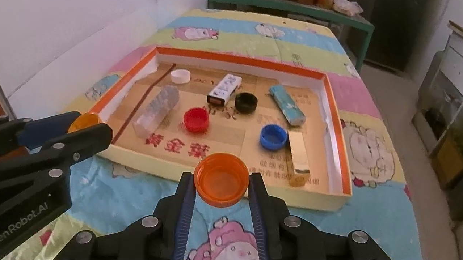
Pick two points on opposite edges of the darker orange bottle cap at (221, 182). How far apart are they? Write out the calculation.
Real size ≈ 3.1 cm
Opposite edges: (221, 152), (221, 207)
Apparent size = 207 − 152 = 55 px
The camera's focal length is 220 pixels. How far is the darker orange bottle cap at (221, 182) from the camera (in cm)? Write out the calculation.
Distance from the camera = focal length × real size ÷ apparent size = 220 × 3.1 ÷ 55 = 12.4 cm
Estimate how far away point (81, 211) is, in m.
0.175
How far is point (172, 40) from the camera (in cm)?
47.8
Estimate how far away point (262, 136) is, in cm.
24.6
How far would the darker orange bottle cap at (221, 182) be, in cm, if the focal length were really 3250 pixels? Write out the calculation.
Distance from the camera = focal length × real size ÷ apparent size = 3250 × 3.1 ÷ 55 = 183.2 cm
